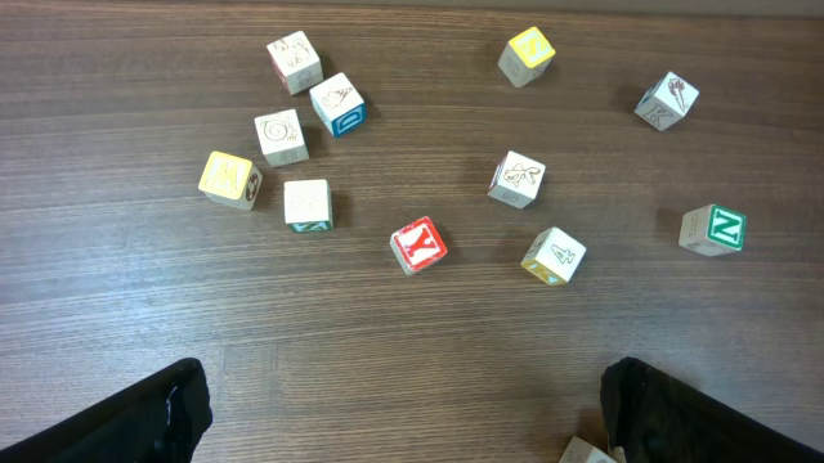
From the viewpoint of someone standing in front of the camera but facing toward the lens, on which side, left or right, does the plain cube at x=519, y=174 sit relative to the pale wooden cube at x=667, y=100?
1: left
2: right
2
Turn the image a quarter turn counterclockwise. Which of the pale wooden cube at x=667, y=100 or the red-marked cube at x=416, y=242 would then be further right?
1: the red-marked cube
2: the pale wooden cube
1
Which horizontal direction in the image must a gripper holding the red-marked cube at x=416, y=242 go to deliver it to the pale wooden cube at x=667, y=100, left or right?
1: right
2: left
1
